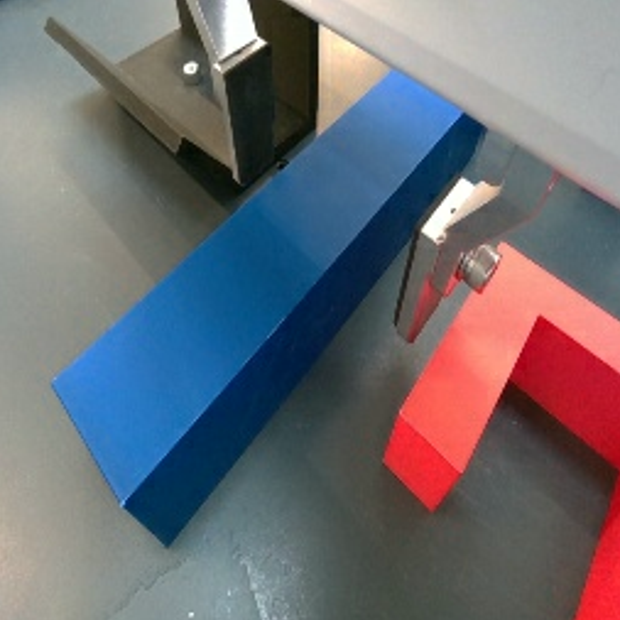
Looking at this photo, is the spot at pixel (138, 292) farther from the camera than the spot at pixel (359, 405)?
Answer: yes
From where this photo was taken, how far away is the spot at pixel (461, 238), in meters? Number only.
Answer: 0.110
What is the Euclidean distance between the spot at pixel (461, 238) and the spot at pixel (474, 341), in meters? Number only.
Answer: 0.025
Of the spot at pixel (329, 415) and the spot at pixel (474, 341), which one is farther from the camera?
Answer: spot at pixel (329, 415)
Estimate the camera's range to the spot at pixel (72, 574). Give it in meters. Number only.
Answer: 0.115
